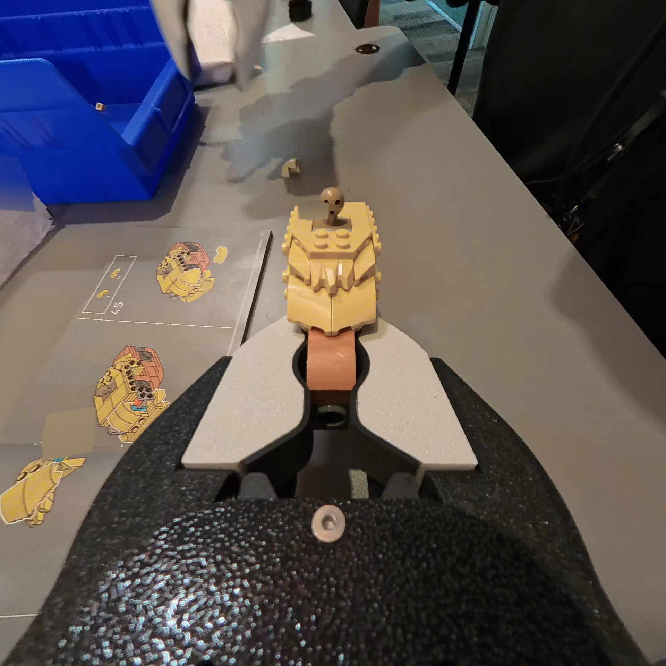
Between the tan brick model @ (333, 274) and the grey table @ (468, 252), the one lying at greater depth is the grey table.
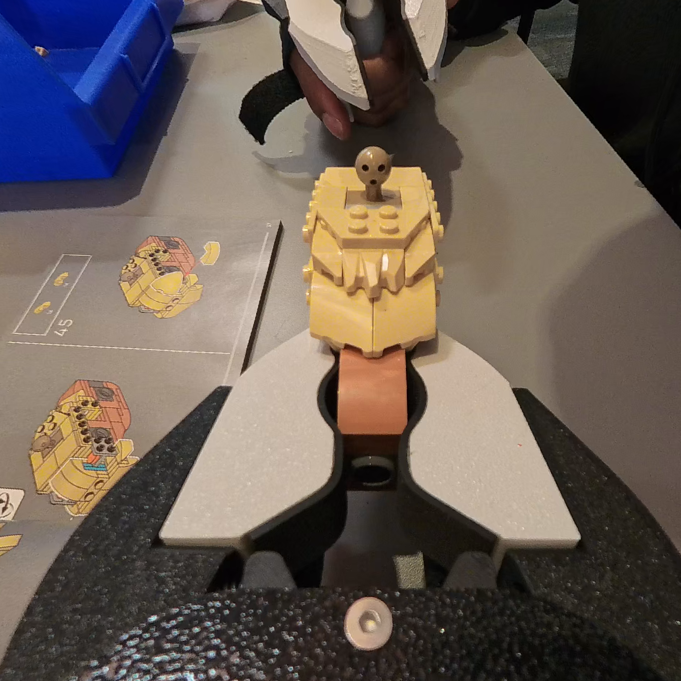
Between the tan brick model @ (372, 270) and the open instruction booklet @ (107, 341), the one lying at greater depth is the open instruction booklet.
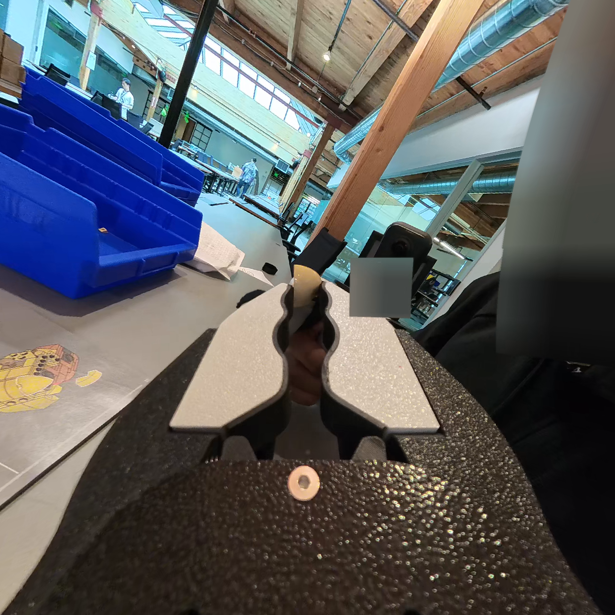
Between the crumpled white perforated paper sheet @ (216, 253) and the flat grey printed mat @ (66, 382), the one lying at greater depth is the crumpled white perforated paper sheet.
